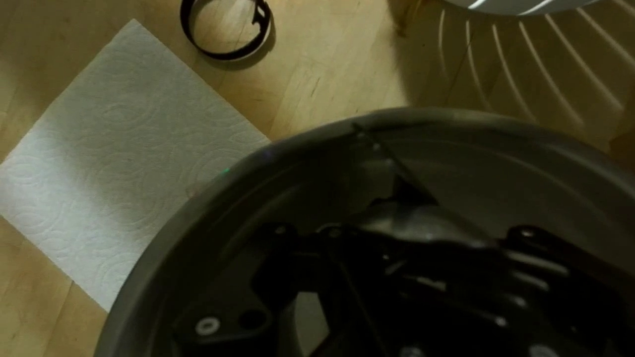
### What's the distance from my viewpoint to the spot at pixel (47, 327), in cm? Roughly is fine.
Approximately 27 centimeters.

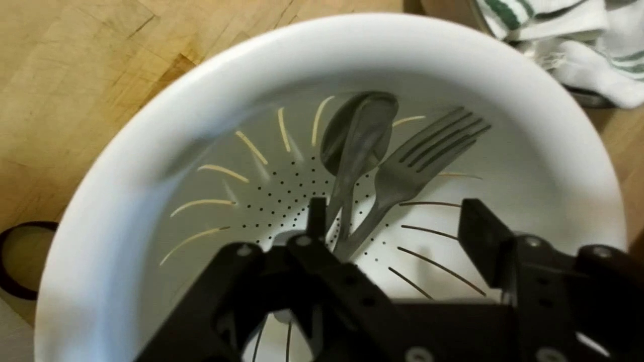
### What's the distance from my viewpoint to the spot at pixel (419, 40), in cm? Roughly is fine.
Approximately 14 centimeters.

